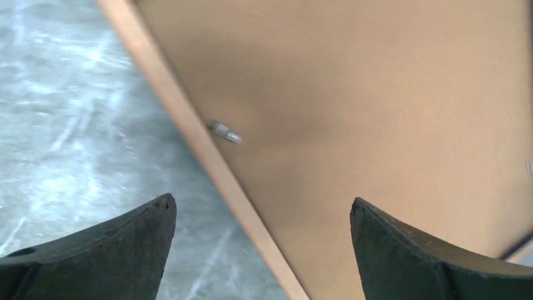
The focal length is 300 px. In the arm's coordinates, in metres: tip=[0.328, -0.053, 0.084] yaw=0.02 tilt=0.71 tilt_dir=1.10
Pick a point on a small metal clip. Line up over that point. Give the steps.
Small metal clip: at (223, 132)
Where the gripper would land: (230, 165)
Offset right in the picture ≈ -0.005 m
Offset up in the picture ≈ 0.024 m
Picture right, in the arm's axes = (cos(yaw), sin(yaw)) = (cos(0.02), sin(0.02)) = (1.000, 0.020)
Picture up, in the arm's axes = (-sin(yaw), cos(yaw)) = (-0.020, 1.000)
Move = offset right * picture right + offset up * picture up = -0.005 * (1.000, 0.020) + 0.024 * (-0.020, 1.000) = (-0.005, 0.024) m
New position = tip + move = (0.328, -0.053) + (-0.005, 0.024) = (0.323, -0.029) m
Distance to move = sqrt((-0.005)^2 + 0.024^2) = 0.025 m
Lined up to begin with (within 0.02 m)? 0.025 >= 0.02, so no
